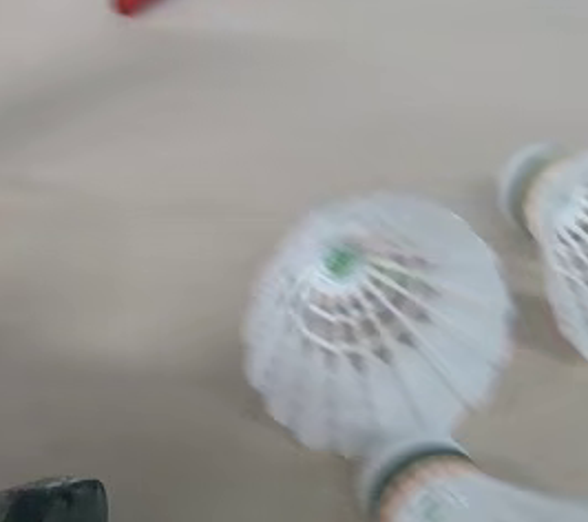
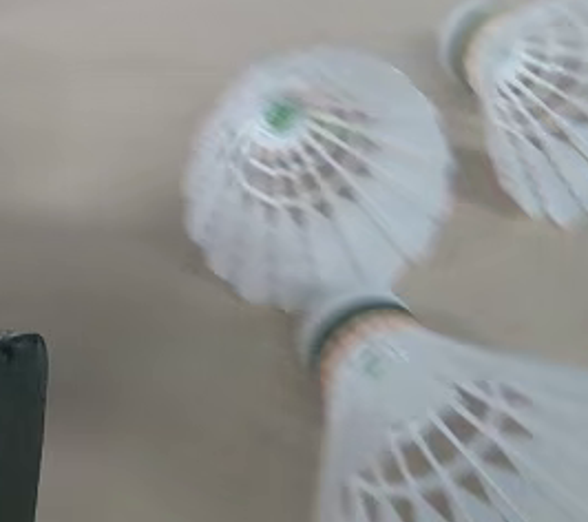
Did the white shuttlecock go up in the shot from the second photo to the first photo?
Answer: No
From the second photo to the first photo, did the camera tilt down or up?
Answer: Up
